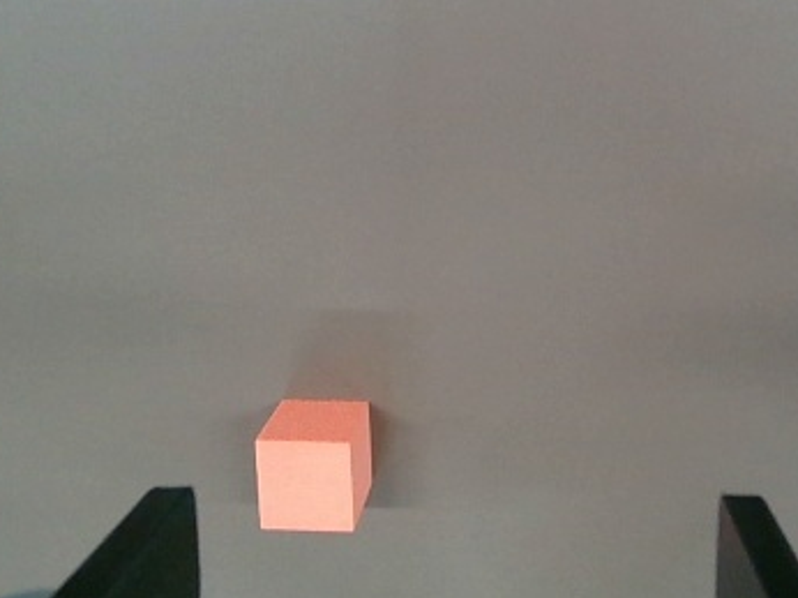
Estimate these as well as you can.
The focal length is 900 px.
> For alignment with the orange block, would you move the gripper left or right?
Left.
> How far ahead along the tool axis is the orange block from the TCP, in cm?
Approx. 38 cm.
